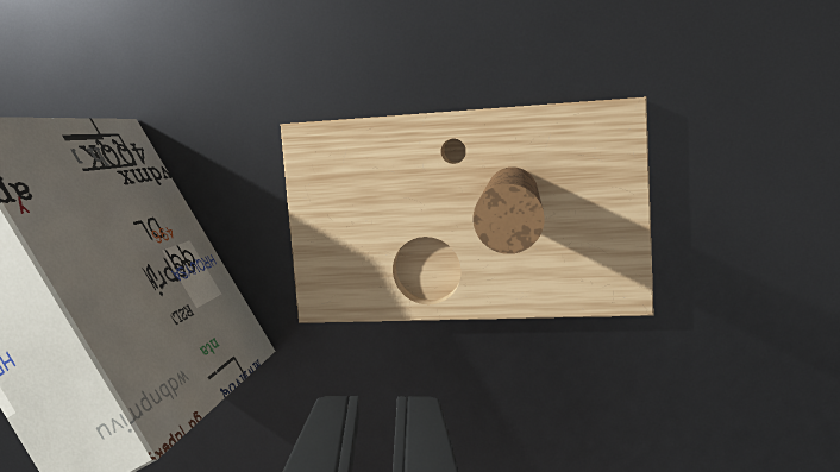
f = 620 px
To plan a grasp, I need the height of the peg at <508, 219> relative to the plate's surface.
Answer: around 2.3 inches
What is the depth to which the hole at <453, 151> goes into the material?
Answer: around 0.3 inches
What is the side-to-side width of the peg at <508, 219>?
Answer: around 0.6 inches
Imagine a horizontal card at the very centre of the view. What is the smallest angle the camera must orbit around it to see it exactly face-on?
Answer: around 14°
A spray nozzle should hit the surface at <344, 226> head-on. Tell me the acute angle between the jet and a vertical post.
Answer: around 0°
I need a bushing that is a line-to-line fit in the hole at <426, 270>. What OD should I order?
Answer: around 0.9 inches
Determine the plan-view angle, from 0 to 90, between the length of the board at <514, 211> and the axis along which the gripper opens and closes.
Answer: around 4°
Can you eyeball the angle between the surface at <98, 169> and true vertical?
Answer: around 0°
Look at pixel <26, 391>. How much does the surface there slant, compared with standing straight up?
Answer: around 90°
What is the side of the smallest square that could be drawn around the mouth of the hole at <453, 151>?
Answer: around 0.3 inches
